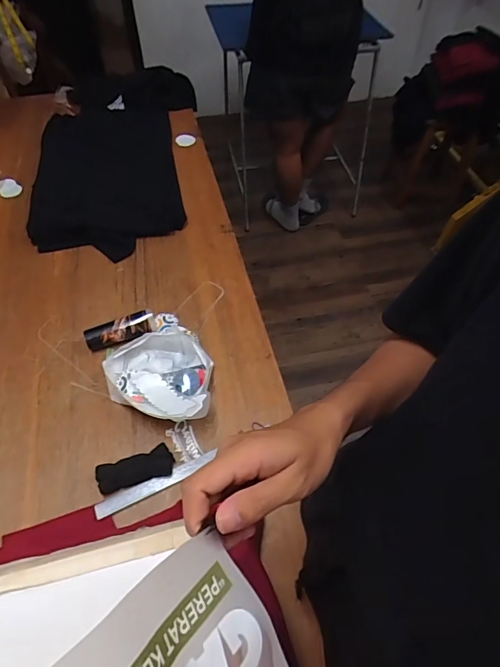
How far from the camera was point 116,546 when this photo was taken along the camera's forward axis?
533mm

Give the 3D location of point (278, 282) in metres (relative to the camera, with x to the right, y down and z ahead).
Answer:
(0.139, -0.251, 2.037)

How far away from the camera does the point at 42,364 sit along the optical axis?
2.778 ft

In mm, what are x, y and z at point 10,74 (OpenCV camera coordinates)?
(-779, -840, 1353)

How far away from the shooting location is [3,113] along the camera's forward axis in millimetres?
1261

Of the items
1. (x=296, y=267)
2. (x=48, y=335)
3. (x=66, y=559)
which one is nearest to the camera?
(x=66, y=559)

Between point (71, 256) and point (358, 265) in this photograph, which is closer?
point (71, 256)

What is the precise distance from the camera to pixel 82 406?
0.803 m

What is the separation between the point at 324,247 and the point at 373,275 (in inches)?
11.31

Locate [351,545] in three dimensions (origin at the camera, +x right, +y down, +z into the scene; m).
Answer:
(0.115, 0.240, 0.471)

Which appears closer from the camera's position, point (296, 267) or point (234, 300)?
point (234, 300)

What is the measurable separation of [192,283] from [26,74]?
1031 millimetres

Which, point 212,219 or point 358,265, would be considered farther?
point 358,265

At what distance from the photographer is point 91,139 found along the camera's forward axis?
128.2 centimetres

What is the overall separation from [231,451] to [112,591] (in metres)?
0.360

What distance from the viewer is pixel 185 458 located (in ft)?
2.487

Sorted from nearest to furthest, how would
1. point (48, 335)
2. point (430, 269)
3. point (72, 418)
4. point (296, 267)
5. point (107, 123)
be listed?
point (430, 269) → point (72, 418) → point (48, 335) → point (107, 123) → point (296, 267)

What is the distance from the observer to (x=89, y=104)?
1306mm

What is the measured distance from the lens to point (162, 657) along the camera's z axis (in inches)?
7.87

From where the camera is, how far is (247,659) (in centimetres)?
23.1

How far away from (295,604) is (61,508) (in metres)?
0.415

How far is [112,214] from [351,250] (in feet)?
4.188

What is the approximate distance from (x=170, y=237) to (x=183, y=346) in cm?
34.1
